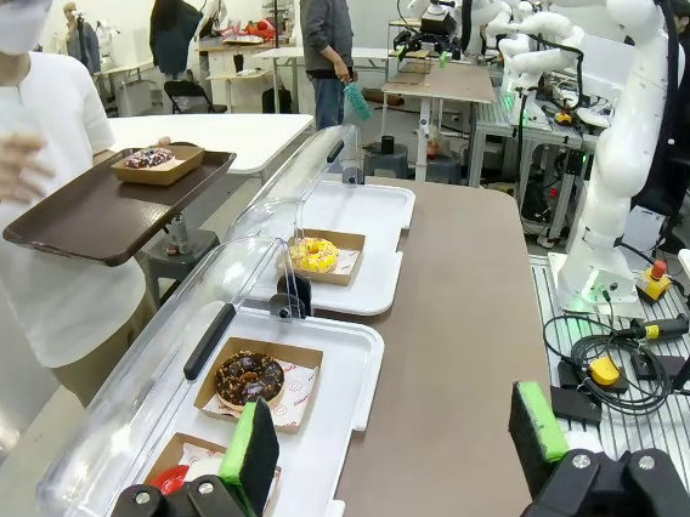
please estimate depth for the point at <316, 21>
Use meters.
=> About 2.2 meters.
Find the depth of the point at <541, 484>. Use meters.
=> Maybe 0.1 meters.
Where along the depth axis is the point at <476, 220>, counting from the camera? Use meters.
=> The point at <476, 220> sits about 1.0 meters away.
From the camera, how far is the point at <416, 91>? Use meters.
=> Around 2.2 meters.
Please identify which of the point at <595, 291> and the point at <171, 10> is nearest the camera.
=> The point at <595, 291>, it seems.
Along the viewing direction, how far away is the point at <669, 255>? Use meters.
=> Estimated at 2.4 meters.
